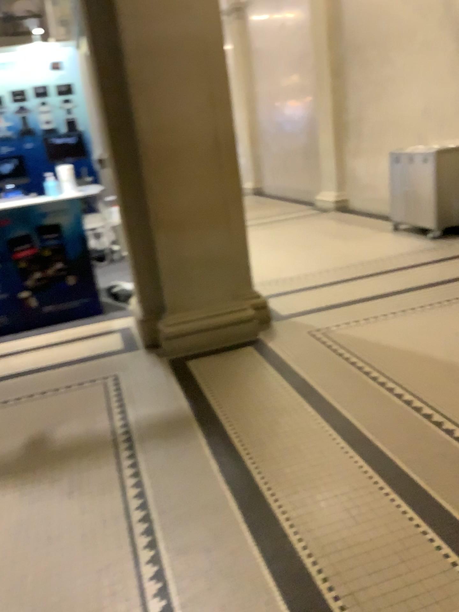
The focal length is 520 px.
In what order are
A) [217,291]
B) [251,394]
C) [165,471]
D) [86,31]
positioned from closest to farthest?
[165,471], [251,394], [86,31], [217,291]

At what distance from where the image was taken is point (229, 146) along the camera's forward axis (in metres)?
3.66

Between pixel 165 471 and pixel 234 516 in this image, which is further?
pixel 165 471

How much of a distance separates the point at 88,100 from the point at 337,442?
2.58m

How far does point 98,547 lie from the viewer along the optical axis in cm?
201

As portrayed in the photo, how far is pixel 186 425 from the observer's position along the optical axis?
9.10 ft

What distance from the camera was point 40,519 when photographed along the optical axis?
2.21 m

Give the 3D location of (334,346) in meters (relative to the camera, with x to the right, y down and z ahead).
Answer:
(0.72, 0.32, 3.51)

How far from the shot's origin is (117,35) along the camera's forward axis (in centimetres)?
318

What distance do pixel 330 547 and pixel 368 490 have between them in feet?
1.14

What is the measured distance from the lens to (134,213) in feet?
11.5

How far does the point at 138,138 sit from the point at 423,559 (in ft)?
9.20

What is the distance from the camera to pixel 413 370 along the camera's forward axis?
3090 mm

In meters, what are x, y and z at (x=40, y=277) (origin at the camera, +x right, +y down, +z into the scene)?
(-1.68, -0.20, 4.63)

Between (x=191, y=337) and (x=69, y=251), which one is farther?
(x=69, y=251)

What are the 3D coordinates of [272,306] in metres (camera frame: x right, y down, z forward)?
(0.37, 0.06, 4.39)

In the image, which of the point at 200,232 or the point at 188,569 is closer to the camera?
the point at 188,569

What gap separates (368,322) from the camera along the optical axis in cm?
387

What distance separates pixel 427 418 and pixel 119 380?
75.2 inches

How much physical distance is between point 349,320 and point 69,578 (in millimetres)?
2705

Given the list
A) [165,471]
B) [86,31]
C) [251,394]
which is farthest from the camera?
[86,31]

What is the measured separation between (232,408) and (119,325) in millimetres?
1872

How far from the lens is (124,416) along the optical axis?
2.95m
